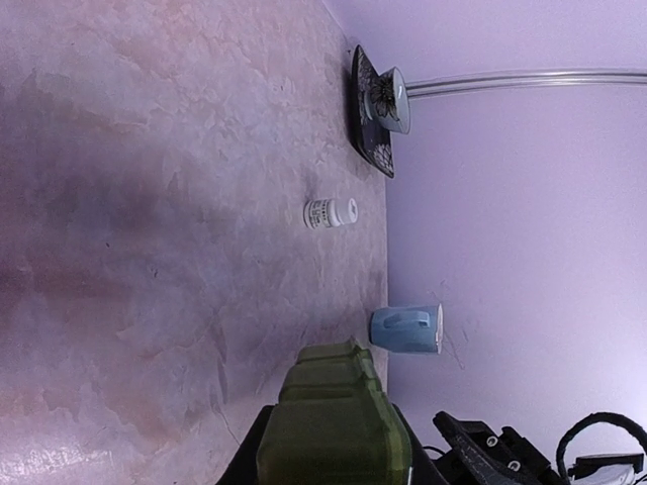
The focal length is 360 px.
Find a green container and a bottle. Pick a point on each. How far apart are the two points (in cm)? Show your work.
Green container: pixel (342, 440), depth ≈ 6.1 cm
Bottle: pixel (325, 212), depth ≈ 36.2 cm
Gap across the image ≈ 6.9 cm
Depth gap = 36.2 − 6.1 = 30.1 cm
Straight-line distance = √(gap across the image² + depth gap²) = √(6.9² + 30.1²) = 30.9 cm
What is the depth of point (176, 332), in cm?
20.4
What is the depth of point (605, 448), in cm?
51.5
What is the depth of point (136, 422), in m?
0.165
